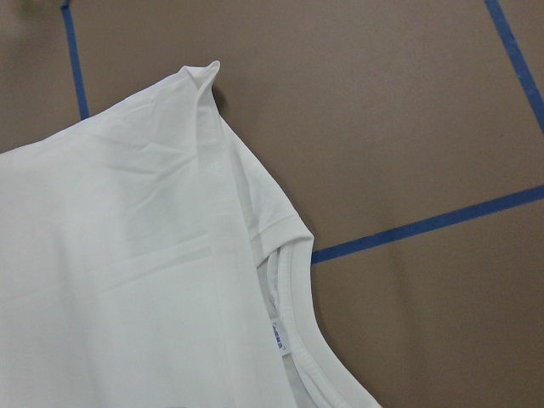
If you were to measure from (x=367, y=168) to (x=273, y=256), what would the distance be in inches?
4.33

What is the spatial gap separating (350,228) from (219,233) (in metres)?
0.12

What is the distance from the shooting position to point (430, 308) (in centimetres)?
30.7

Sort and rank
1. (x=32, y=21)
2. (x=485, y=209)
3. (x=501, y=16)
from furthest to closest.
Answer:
(x=32, y=21) → (x=501, y=16) → (x=485, y=209)

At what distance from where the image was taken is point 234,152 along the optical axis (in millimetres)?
363

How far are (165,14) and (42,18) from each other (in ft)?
0.50

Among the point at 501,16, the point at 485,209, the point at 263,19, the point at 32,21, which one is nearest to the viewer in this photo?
the point at 485,209

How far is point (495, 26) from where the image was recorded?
0.33m

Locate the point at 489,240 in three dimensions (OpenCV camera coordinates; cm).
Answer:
(16.8, 3.0, 30.6)

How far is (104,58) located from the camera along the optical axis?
41.6 centimetres

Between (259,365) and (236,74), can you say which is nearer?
(259,365)

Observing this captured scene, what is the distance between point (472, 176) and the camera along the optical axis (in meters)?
0.32

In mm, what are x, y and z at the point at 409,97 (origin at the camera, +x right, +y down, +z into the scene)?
(117, -91, 338)

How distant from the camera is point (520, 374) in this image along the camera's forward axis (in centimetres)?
28.7

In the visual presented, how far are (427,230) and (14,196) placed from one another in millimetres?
403

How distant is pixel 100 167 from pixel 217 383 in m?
0.23

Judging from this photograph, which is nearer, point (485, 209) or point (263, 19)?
point (485, 209)

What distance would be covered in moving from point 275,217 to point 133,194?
14.1 cm

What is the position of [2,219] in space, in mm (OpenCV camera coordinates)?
(-279, 17, 403)

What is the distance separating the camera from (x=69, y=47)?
1.403 ft

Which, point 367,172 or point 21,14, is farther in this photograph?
point 21,14

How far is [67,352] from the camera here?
0.36 metres

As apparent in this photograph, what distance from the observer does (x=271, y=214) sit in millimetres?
343
